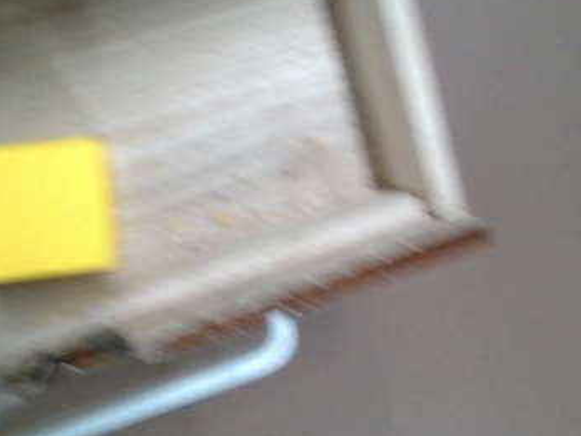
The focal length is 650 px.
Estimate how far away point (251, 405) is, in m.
0.436
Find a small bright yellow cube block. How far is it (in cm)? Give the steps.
Pixel: (37, 197)
Endpoints: (29, 144), (46, 278)
Span in the image = sqrt((46 - 29)^2 + (278 - 144)^2) = 135 px
True span ≈ 4.9 cm
Distance = focal length * true span / span in the image = 650 * 4.9 / 135 = 23.6 cm
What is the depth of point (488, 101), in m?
0.440
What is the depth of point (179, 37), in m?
0.285
